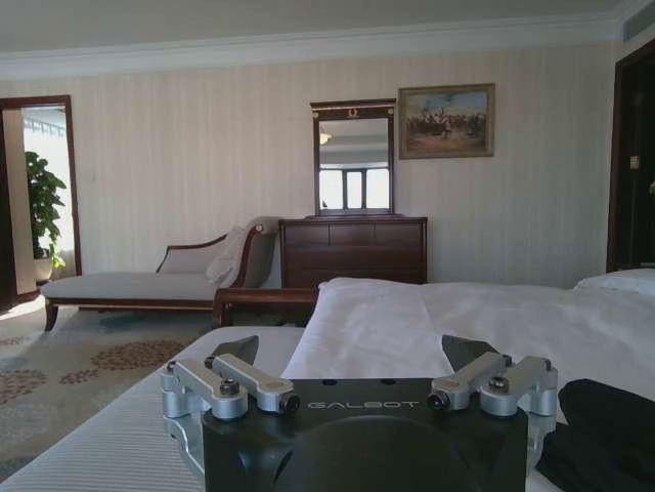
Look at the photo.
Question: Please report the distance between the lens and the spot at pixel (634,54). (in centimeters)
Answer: 291.3 centimeters.

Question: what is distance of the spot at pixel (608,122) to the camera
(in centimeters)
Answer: 322.1 centimeters.

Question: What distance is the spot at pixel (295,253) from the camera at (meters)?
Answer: 3.127 meters.

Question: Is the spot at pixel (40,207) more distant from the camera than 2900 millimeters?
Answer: Yes.

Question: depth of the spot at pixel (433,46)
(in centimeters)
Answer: 332.4 centimeters.

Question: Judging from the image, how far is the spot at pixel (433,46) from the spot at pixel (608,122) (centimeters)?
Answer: 153.9 centimeters.

